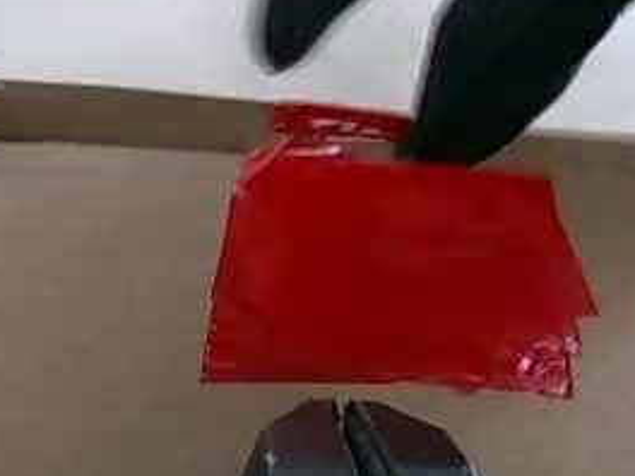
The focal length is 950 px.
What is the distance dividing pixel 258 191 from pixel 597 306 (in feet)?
0.16

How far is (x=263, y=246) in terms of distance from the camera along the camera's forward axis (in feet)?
0.42

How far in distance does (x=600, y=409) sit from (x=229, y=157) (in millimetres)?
65

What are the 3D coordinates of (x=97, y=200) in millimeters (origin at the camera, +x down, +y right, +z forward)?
(-5, -32, 138)

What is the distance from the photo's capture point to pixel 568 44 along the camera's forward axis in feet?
0.51

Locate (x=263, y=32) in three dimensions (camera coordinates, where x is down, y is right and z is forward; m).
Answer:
(-0.045, -0.012, 0.222)

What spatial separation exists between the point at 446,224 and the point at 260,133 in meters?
0.04

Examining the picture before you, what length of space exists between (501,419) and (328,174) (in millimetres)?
47

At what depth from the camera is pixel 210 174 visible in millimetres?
142

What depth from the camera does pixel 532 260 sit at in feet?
0.43

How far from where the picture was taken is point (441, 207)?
13.7cm

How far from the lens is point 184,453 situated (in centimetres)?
10.6

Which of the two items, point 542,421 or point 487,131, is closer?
point 542,421

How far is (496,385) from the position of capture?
0.376 feet

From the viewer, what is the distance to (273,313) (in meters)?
0.12

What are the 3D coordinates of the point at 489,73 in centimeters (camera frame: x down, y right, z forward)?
(-2.5, 2.7, 15.6)

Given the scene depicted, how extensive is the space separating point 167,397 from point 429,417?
0.102ft

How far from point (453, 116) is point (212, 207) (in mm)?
44

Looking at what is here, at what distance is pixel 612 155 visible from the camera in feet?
0.50
